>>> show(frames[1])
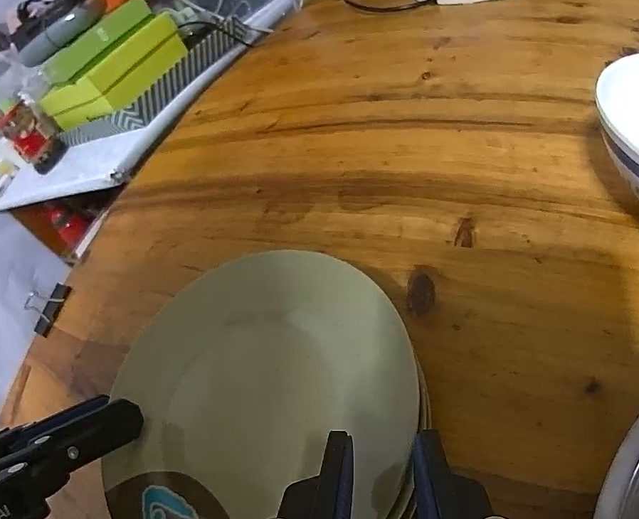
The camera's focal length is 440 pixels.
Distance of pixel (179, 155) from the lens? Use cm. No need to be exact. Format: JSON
{"value_cm": 39}

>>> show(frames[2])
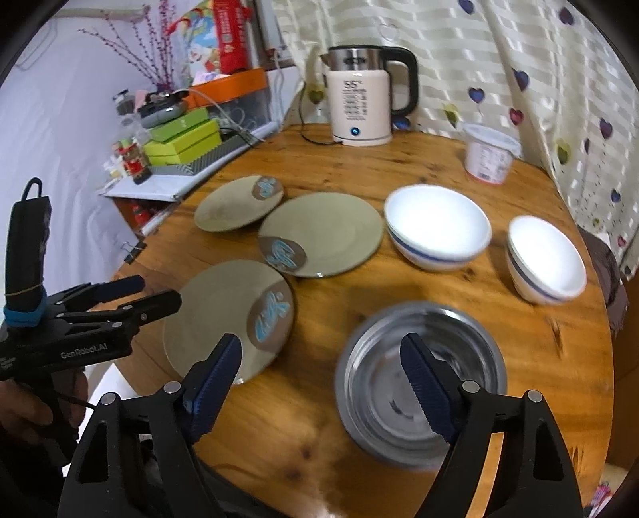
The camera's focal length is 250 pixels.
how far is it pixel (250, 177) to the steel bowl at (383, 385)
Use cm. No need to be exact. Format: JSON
{"value_cm": 39}

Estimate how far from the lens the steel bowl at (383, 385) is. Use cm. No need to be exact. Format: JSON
{"value_cm": 18}

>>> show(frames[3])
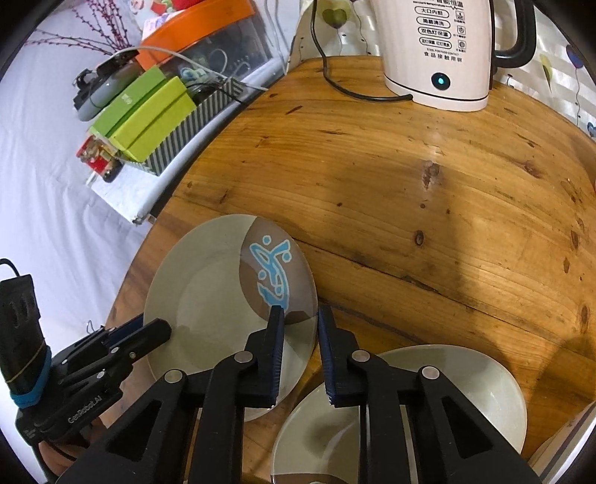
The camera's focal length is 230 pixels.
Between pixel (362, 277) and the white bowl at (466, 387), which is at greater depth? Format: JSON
{"value": "pixel (362, 277)"}

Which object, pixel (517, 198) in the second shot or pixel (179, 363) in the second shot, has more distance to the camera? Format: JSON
{"value": "pixel (517, 198) in the second shot"}

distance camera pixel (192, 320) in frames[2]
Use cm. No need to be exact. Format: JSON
{"value_cm": 24}

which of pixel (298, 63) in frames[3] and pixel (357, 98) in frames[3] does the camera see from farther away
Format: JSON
{"value": "pixel (298, 63) in frames[3]"}

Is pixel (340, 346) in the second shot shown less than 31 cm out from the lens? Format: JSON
{"value": true}

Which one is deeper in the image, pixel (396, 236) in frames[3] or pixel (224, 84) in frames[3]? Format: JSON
{"value": "pixel (224, 84) in frames[3]"}

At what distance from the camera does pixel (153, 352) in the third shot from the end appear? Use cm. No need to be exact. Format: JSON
{"value_cm": 20}

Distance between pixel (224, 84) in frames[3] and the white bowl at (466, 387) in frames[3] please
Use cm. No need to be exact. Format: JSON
{"value_cm": 49}

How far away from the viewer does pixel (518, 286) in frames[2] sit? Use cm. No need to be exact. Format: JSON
{"value_cm": 19}

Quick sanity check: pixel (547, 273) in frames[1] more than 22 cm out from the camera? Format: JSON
{"value": false}

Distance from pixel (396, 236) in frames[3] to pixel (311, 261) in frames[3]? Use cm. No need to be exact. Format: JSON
{"value_cm": 6}

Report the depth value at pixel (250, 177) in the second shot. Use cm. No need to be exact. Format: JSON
{"value_cm": 41}

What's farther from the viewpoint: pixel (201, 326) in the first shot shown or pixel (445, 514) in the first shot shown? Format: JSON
{"value": "pixel (201, 326) in the first shot shown"}

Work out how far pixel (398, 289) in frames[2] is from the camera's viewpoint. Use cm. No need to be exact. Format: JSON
{"value_cm": 24}

